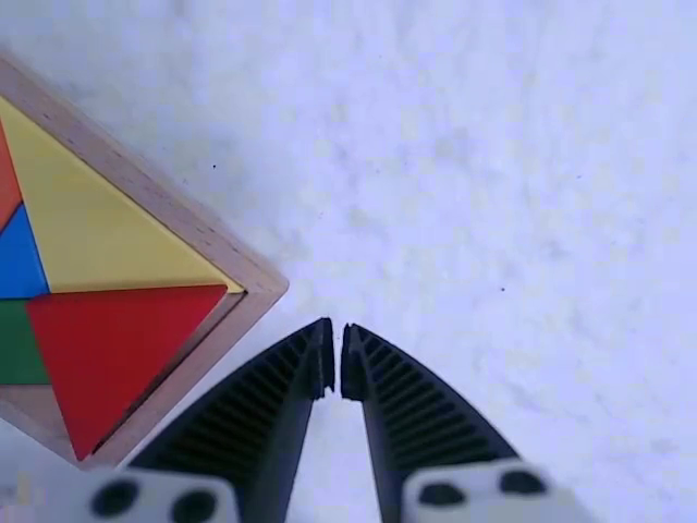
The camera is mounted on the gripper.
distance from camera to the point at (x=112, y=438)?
19.6 centimeters.
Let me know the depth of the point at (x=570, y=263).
16.8 centimeters.
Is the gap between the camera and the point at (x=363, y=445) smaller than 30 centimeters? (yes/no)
Yes.
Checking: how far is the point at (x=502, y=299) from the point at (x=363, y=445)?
8.5 centimeters.
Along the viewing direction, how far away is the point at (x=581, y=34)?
14.1 centimeters.
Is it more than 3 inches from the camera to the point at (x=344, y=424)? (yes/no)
Yes.
